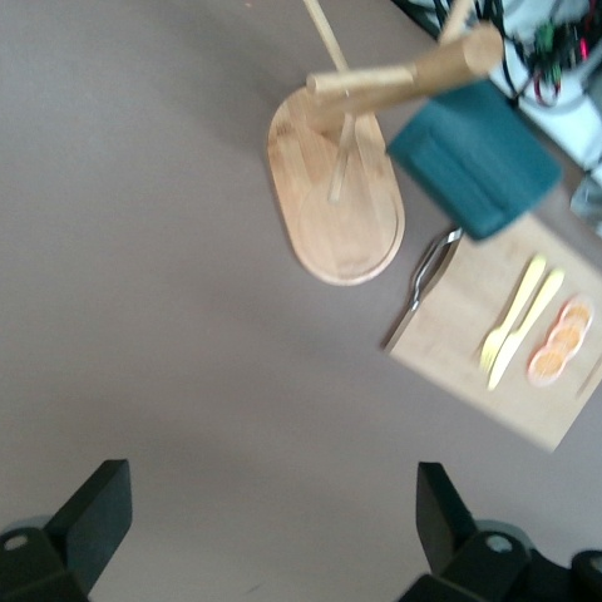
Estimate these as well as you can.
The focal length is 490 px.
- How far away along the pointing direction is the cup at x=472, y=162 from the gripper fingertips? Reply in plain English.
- Along the gripper's pointing direction, the cup at x=472, y=162 lies ahead of the fingertips by 14.9 cm.
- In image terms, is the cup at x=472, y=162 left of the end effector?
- no
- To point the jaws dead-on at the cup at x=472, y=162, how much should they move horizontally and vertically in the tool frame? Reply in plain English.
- To line the gripper up with the cup at x=472, y=162 in its own frame, it should move 11.4 cm right and 13.9 cm up.
